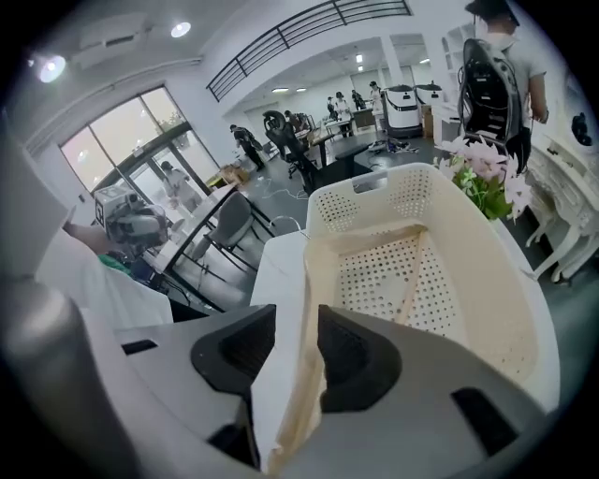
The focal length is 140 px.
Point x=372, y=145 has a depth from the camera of 2.25m.
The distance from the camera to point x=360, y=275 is 0.28m.
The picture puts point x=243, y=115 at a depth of 4.10m.
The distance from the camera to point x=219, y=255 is 2.03m.
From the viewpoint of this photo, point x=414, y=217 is 0.28m away.
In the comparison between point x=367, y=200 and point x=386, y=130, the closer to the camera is point x=367, y=200.
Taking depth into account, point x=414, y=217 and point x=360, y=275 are 0.19m apart.
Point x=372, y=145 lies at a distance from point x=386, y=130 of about 0.77m.
